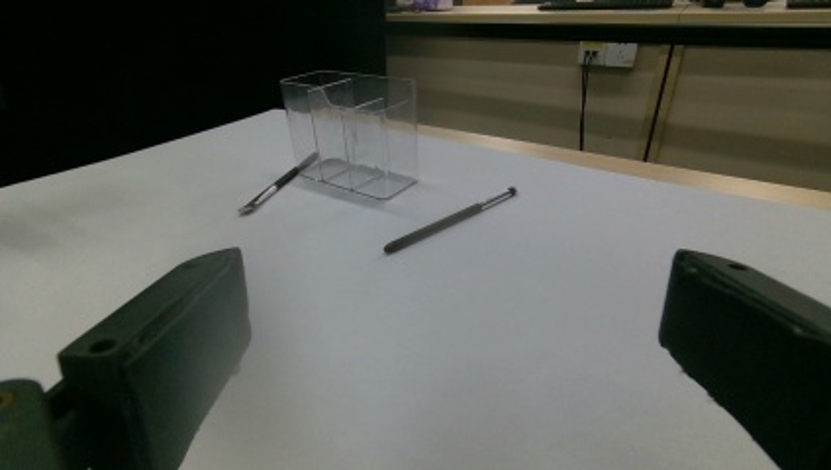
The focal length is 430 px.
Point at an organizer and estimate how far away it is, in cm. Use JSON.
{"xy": [349, 110], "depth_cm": 37.2}
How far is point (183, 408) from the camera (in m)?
0.067
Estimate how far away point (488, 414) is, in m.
0.202
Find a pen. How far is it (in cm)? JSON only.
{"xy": [414, 237], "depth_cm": 33.6}
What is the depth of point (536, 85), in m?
1.487
